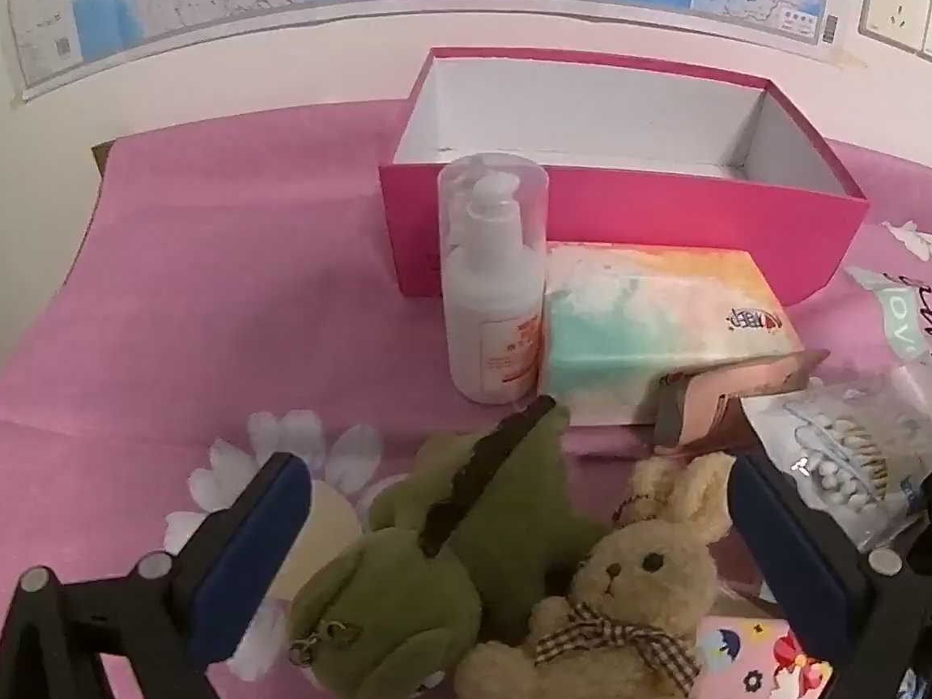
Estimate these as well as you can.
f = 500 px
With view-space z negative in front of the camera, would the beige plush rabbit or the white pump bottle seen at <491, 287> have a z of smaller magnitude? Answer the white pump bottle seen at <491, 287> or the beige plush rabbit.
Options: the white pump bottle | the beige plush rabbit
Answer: the beige plush rabbit
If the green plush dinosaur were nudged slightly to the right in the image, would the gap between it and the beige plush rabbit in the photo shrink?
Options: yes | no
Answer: yes
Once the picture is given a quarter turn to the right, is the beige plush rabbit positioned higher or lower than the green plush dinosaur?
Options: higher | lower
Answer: lower
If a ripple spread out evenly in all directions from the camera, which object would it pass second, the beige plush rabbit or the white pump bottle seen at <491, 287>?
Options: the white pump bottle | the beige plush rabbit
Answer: the white pump bottle
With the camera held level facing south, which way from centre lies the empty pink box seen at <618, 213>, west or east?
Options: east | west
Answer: west
